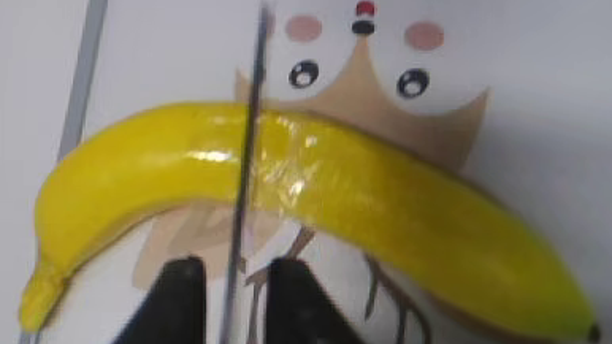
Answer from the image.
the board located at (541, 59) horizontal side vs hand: right
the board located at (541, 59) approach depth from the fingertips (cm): 14.0
